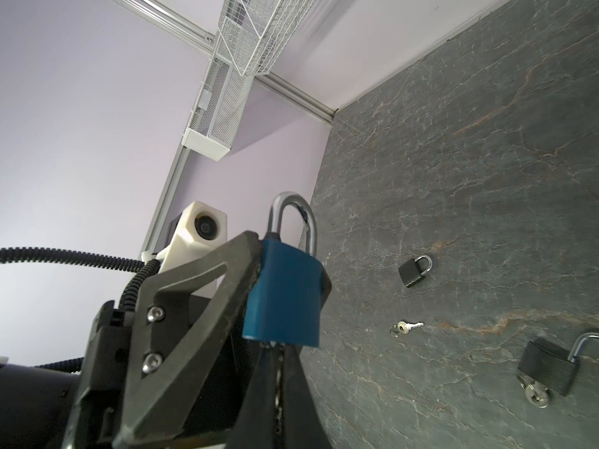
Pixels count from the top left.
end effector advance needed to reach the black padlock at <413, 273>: 23.2 cm.
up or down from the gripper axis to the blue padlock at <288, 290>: Up.
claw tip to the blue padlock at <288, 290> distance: 2.5 cm.
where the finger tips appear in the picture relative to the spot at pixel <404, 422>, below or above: Above.
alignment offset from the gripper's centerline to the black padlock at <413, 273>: Right 20.4 cm and down 15.0 cm.
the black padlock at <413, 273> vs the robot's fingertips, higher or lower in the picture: Higher.
